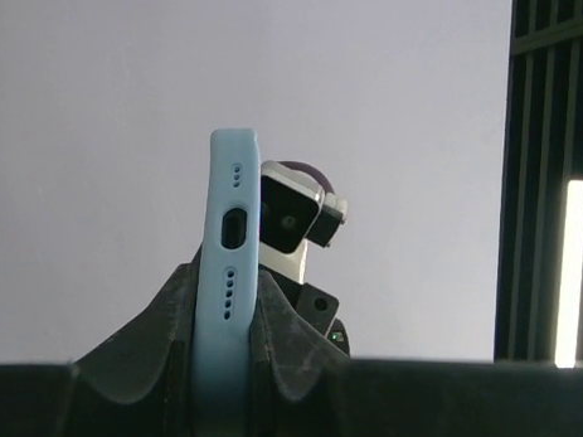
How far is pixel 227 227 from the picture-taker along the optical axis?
0.12 metres

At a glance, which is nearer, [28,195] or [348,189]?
[28,195]

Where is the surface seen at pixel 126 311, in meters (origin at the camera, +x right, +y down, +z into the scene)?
(-0.274, 0.154, 0.878)

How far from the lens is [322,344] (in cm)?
9.0

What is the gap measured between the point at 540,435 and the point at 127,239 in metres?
0.88

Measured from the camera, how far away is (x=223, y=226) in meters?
0.12

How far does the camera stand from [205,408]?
100 mm

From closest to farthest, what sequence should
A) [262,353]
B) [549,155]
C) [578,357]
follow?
1. [262,353]
2. [578,357]
3. [549,155]

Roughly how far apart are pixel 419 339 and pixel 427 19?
0.55 meters

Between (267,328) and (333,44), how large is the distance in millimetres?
863

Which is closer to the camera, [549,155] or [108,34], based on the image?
[108,34]

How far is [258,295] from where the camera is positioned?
114 millimetres

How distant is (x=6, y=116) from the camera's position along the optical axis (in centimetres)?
79.4

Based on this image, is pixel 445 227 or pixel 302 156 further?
pixel 445 227

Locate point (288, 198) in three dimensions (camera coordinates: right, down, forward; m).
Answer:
(-0.002, -0.012, 0.313)

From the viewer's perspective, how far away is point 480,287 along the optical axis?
1015 mm

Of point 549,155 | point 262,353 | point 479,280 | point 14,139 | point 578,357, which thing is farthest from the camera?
point 549,155

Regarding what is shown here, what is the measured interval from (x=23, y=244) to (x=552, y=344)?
248.5cm

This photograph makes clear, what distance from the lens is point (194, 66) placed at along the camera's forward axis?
85.5cm

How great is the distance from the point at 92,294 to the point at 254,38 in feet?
1.62

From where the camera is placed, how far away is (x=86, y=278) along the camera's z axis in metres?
0.85

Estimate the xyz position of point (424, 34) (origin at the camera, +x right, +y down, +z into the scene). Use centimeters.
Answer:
(22.0, -30.9, 93.3)

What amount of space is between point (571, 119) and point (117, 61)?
2186 millimetres
